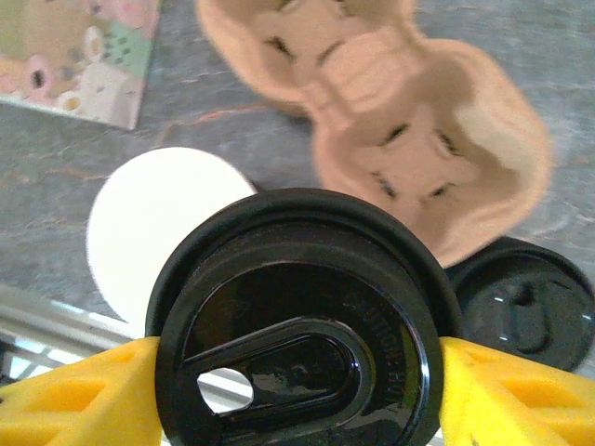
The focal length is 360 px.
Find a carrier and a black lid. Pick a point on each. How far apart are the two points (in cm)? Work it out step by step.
Carrier: at (409, 139), depth: about 22.2 cm
Black lid: at (297, 325), depth: about 8.5 cm
Difference in the image plane: about 10.0 cm
Depth difference = 22.2 - 8.5 = 13.7 cm
Distance = sqrt(difference in the image plane^2 + depth difference^2) = sqrt(10.0^2 + 13.7^2) = 17.0 cm
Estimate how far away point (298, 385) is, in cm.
9.2
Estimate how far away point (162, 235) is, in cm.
16.8
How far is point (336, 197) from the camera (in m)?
0.09
